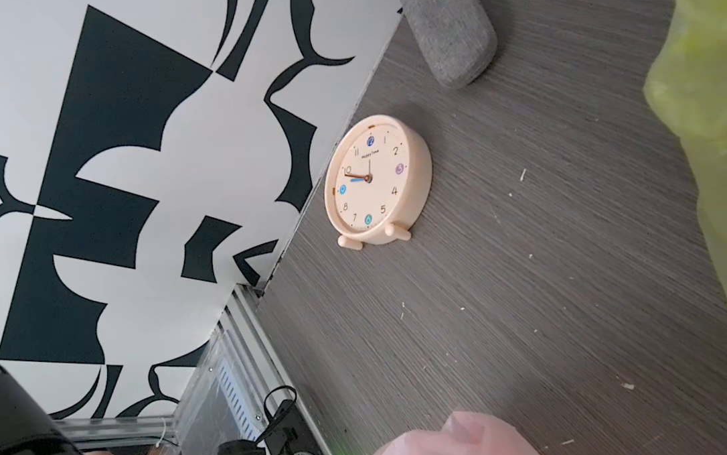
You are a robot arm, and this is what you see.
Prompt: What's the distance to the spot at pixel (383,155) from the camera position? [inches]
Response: 19.3in

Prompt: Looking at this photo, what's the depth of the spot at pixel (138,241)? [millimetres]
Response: 573mm

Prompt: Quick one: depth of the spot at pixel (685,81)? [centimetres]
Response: 18.6cm

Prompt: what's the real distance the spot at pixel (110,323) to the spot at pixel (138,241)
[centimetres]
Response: 12.9cm

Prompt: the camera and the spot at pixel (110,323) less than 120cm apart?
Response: yes

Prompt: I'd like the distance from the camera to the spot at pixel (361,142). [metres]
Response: 0.517m

